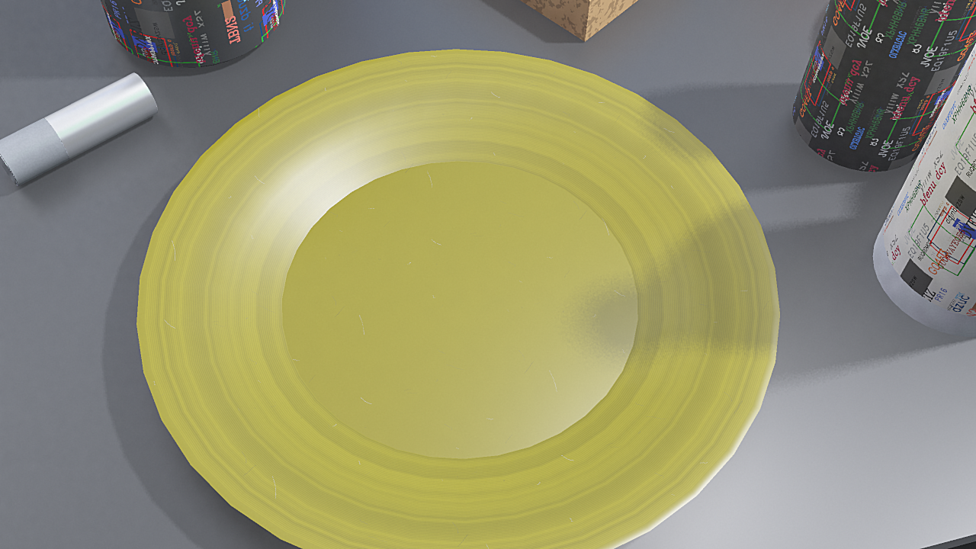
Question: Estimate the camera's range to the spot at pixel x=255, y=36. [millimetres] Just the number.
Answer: 536

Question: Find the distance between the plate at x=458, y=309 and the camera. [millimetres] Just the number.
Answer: 459

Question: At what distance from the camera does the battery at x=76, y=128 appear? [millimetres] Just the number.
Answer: 492

